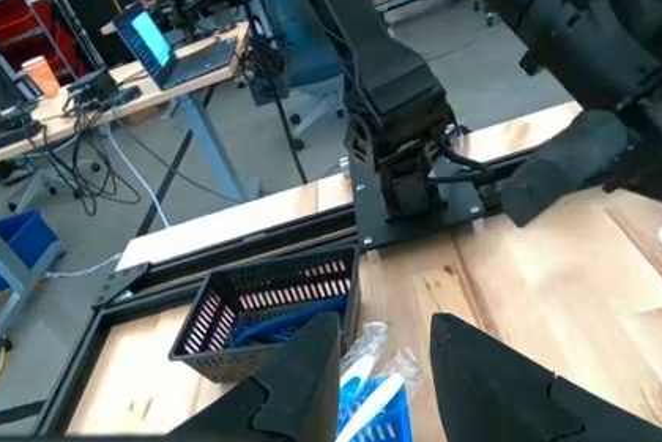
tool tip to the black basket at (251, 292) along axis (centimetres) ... 36.3
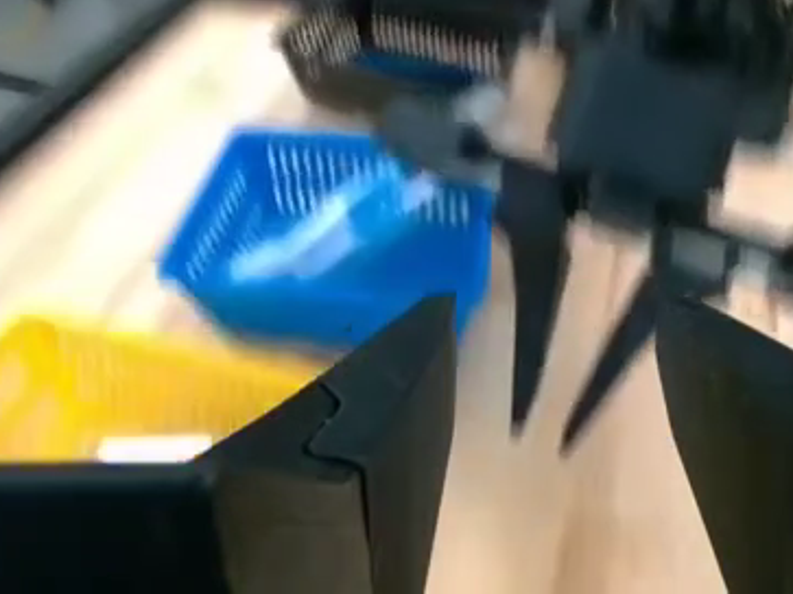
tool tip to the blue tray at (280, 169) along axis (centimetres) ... 29.9
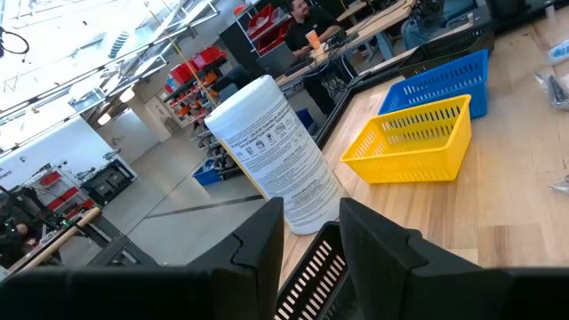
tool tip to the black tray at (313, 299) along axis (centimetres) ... 13.2
